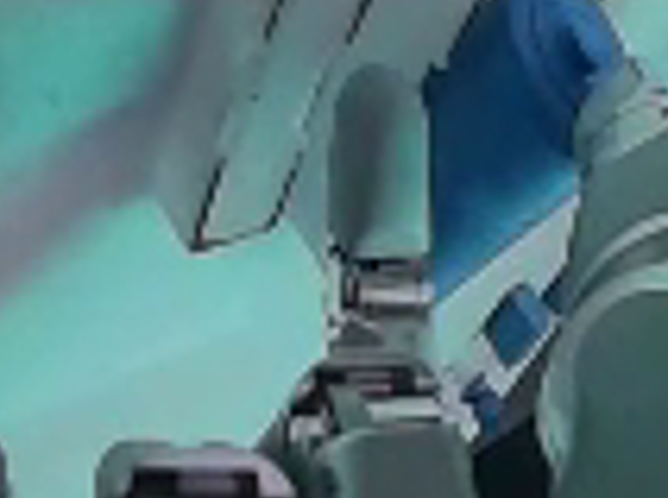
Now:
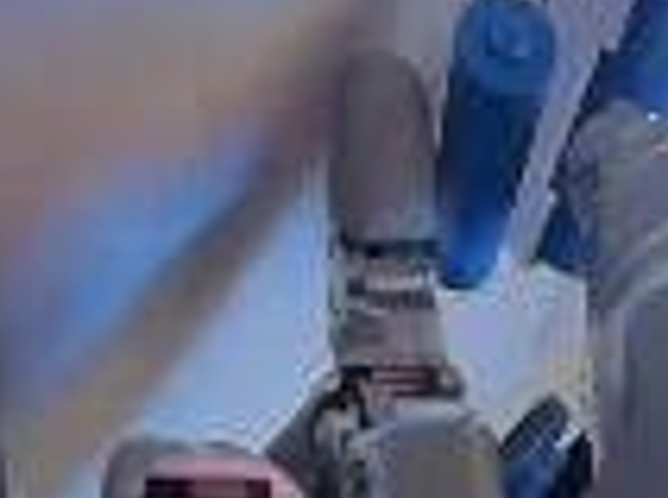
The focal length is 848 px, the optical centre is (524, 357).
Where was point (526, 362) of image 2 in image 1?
hidden
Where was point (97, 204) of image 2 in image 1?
out of view
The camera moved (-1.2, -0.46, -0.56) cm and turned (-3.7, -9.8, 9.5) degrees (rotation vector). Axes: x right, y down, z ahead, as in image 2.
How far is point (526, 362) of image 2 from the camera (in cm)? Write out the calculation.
Match in image 1: hidden, so can't triangulate
Estimated depth ≈ 30.0 cm
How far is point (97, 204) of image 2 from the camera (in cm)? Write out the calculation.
Match in image 1: out of view, so can't triangulate
Estimated depth ≈ 9.7 cm
